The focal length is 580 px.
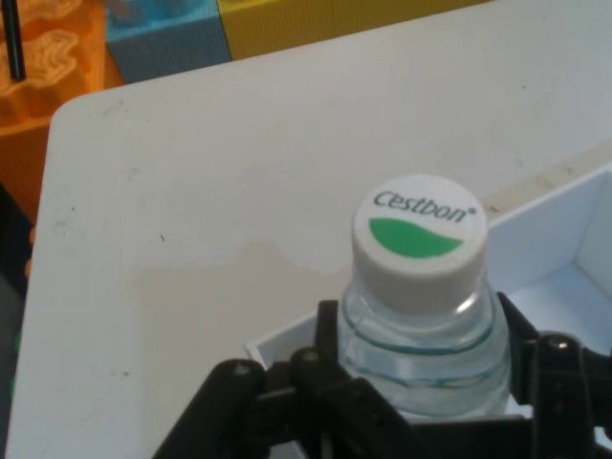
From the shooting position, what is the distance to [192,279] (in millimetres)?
368

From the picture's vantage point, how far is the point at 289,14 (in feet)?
2.469

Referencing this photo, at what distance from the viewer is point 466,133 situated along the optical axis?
0.422 meters

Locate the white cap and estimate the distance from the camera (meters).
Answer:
(417, 240), 0.139 meters

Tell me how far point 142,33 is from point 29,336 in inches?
19.68

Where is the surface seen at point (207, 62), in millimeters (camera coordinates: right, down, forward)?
(-133, -224, 781)

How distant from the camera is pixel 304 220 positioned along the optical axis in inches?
15.28

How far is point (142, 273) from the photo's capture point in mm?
376

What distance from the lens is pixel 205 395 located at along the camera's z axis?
0.123 m

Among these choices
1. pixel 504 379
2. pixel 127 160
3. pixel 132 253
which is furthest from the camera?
pixel 127 160

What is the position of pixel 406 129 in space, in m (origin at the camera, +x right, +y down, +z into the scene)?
(0.075, -0.074, 0.433)

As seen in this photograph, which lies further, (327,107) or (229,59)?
(229,59)

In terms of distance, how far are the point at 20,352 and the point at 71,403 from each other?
0.053m

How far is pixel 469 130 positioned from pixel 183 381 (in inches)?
10.41

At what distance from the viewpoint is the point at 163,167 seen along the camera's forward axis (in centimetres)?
43.9

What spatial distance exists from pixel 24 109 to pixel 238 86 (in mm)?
297

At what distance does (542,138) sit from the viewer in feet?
1.345

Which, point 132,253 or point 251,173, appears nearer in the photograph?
point 132,253
